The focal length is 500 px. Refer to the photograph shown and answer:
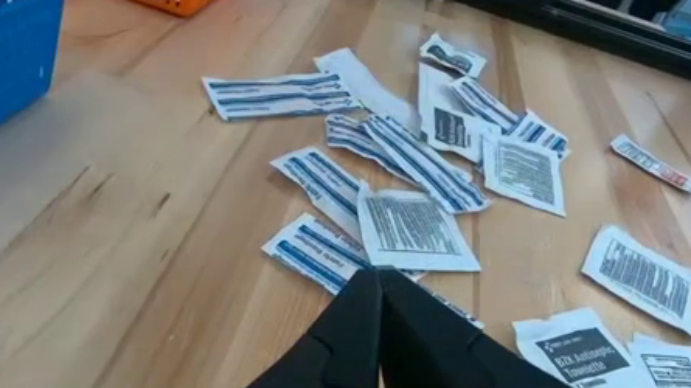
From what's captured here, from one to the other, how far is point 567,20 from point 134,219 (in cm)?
47.5

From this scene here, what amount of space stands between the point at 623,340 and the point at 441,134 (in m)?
0.145

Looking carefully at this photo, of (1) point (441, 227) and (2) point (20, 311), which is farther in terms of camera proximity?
(1) point (441, 227)

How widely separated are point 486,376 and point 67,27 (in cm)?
31.9

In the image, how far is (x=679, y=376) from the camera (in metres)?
0.203

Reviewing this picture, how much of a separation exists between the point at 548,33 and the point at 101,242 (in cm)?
48.4

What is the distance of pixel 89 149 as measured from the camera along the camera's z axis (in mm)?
221

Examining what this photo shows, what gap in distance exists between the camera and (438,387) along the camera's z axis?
0.209 feet

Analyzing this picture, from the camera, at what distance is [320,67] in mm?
330

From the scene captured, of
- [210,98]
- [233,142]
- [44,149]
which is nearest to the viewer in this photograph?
[44,149]

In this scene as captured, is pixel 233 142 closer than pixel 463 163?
Yes

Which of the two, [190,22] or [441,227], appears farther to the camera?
[190,22]

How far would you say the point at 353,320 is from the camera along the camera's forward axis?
3.10 inches

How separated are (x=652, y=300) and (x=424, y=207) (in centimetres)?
11.7

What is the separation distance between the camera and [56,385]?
0.468 feet

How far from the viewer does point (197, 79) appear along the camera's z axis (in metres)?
0.287

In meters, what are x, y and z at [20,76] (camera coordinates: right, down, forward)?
(-0.139, -0.050, 0.212)

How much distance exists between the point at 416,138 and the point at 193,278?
6.34 inches

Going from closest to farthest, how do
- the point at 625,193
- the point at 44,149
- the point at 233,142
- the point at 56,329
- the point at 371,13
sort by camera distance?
the point at 56,329 → the point at 44,149 → the point at 233,142 → the point at 625,193 → the point at 371,13

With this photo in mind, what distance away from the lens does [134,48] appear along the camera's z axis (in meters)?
0.294

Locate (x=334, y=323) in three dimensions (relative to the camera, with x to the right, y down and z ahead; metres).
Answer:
(-0.002, 0.020, 0.078)

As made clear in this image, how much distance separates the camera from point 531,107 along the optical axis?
37.3cm

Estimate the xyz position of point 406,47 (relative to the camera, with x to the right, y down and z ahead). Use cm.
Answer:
(4.7, -11.5, 39.9)
